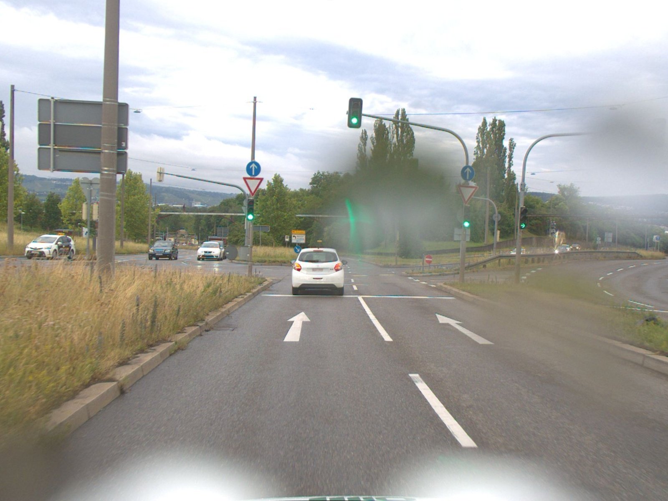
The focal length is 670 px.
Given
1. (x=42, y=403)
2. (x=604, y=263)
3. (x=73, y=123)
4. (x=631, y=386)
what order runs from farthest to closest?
(x=604, y=263) → (x=73, y=123) → (x=631, y=386) → (x=42, y=403)

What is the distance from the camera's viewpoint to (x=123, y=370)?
7386mm

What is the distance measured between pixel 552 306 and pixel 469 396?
980 centimetres

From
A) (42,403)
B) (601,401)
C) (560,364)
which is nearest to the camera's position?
(42,403)

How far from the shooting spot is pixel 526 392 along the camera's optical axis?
7.31m

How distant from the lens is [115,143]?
15031 millimetres

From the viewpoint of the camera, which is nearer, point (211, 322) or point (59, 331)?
point (59, 331)

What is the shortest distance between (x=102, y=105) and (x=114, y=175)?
1.59 m

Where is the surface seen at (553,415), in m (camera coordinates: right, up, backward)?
(2.09, -1.50, -6.44)

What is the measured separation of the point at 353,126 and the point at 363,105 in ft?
2.74

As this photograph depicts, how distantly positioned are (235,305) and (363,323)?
374cm

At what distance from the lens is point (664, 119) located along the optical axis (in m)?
25.3

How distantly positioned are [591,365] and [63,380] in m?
6.71

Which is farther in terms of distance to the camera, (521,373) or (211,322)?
(211,322)

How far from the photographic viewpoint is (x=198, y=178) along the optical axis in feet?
158

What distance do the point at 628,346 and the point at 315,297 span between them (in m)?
11.6

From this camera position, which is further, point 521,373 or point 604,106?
point 604,106

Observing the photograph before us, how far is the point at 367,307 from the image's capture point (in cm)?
1719

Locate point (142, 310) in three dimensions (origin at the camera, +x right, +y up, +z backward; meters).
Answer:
(-2.87, -0.86, -10.07)

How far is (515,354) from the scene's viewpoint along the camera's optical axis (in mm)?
9962

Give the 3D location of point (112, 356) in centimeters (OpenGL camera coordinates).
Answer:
(-253, -115, -771)

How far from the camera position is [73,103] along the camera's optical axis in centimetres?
1521

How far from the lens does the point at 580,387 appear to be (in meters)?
7.71
